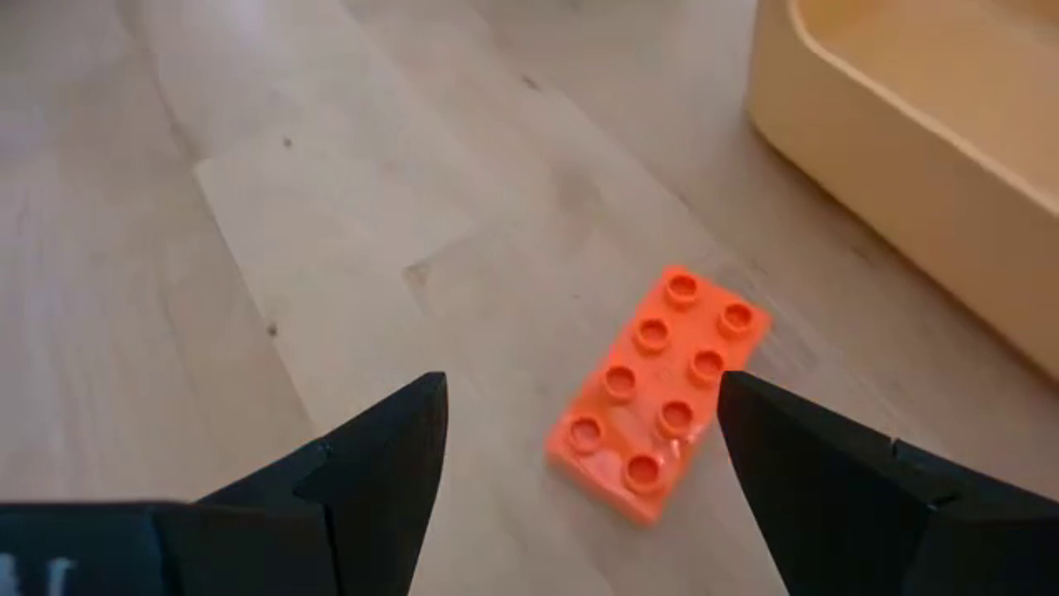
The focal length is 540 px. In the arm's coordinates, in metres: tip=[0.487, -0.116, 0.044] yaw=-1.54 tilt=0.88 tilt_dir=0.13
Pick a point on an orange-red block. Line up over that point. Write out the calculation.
Orange-red block: pixel (626, 432)
Going straight down, the gripper lands at: (587, 425)
Gap right in the picture ≈ 0.009 m
Gap up in the picture ≈ -0.001 m
Picture right, in the arm's axes = (cos(yaw), sin(yaw)) = (cos(-1.54), sin(-1.54)) = (0.031, -1.000)
Picture up, in the arm's axes = (-sin(yaw), cos(yaw)) = (1.000, 0.031)
Move = gap right × picture right + gap up × picture up = 0.009 × (0.031, -1.000) + (-0.001) × (1.000, 0.031) = (-0.001, -0.009) m
Target = tip + move = (0.487, -0.116) + (-0.001, -0.009) = (0.486, -0.125) m
Length of the move = √((-0.001)² + (-0.009)²) = 0.009 m
Lined up before moving (within 0.02 m)? 0.009 < 0.02, so yes
